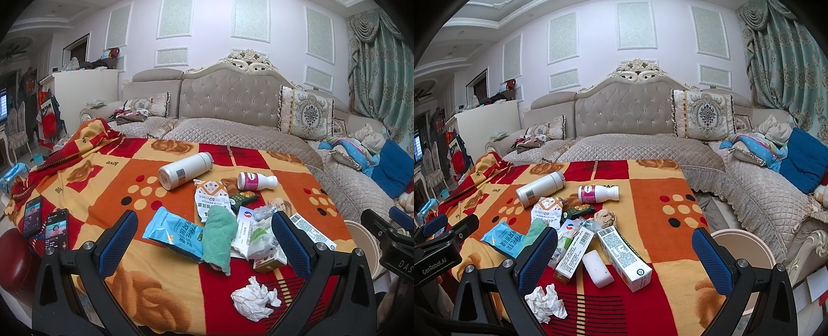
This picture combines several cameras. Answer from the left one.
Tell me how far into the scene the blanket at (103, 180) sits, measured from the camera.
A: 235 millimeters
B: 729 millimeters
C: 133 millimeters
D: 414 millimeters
D
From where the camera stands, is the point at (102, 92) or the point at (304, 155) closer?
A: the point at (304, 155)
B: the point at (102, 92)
A
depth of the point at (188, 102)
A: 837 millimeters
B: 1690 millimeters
B
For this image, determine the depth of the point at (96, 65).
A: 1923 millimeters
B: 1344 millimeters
B
